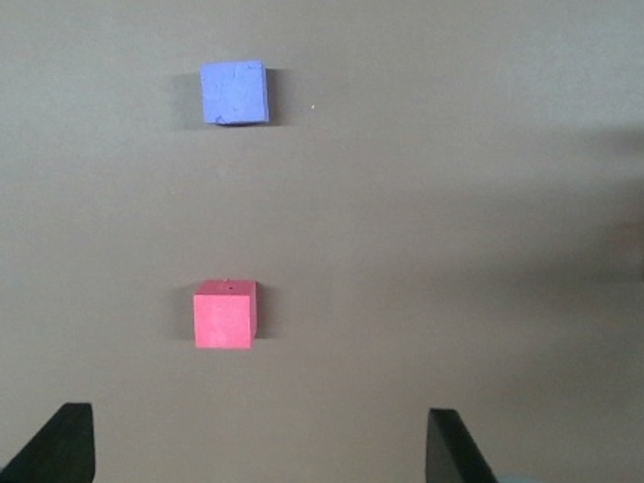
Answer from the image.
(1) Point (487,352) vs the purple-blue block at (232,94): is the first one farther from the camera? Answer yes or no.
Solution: yes
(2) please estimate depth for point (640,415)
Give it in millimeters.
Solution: It's about 688 mm away.
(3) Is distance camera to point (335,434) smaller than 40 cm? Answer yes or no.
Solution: no
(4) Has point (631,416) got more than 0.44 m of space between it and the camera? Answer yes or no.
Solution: yes
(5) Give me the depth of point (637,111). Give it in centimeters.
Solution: 62.2 cm, roughly.
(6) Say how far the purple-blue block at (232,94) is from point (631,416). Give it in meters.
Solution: Straight line: 0.591 m.
